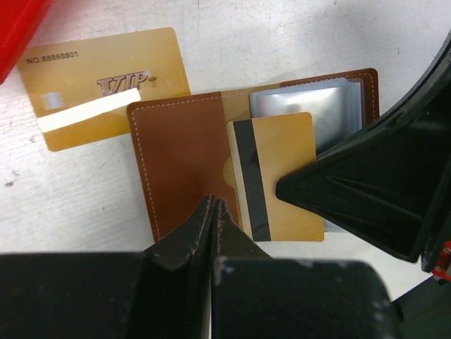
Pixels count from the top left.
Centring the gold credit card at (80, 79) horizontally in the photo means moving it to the right.
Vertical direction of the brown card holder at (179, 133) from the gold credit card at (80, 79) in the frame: down
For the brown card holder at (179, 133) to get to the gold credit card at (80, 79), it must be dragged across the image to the left.
